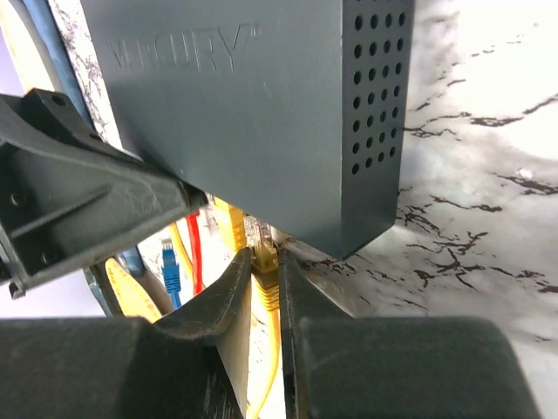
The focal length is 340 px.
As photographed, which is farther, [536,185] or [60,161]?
[60,161]

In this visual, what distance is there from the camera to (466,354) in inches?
1.23

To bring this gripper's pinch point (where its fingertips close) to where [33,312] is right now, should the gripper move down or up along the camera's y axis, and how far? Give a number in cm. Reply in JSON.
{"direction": "down", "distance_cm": 16.5}

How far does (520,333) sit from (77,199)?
6.61 inches

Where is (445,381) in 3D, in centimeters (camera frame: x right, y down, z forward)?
(1.5, 1.5, 3.0)

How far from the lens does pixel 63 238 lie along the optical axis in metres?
0.16

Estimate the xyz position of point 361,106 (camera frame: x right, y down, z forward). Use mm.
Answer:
(17, -23, 74)

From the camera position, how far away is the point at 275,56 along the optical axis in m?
0.08

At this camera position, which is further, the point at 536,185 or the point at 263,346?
the point at 263,346

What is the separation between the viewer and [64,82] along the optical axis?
0.31 metres

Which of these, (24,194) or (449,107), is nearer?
(449,107)

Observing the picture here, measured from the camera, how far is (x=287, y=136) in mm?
86

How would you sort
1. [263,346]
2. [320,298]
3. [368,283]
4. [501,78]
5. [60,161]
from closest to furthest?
[501,78]
[320,298]
[368,283]
[60,161]
[263,346]

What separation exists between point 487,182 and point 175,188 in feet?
0.37

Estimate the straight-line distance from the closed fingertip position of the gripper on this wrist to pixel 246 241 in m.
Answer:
0.01

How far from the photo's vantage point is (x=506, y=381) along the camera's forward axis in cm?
3.0

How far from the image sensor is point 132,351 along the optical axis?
0.04 metres

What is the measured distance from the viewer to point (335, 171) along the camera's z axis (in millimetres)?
79

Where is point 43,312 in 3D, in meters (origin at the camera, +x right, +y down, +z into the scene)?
(-0.441, 0.188, 0.626)

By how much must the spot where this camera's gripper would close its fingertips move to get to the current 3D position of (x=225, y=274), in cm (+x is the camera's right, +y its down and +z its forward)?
(-1.2, 0.1, -3.9)

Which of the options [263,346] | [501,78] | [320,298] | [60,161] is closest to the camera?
[501,78]

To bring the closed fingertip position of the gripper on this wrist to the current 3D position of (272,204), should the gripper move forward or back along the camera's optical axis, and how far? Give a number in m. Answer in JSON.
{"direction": "back", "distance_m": 0.046}

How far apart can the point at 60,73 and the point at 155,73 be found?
0.25m

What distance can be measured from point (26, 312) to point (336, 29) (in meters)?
0.75

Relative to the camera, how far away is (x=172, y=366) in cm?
4.7
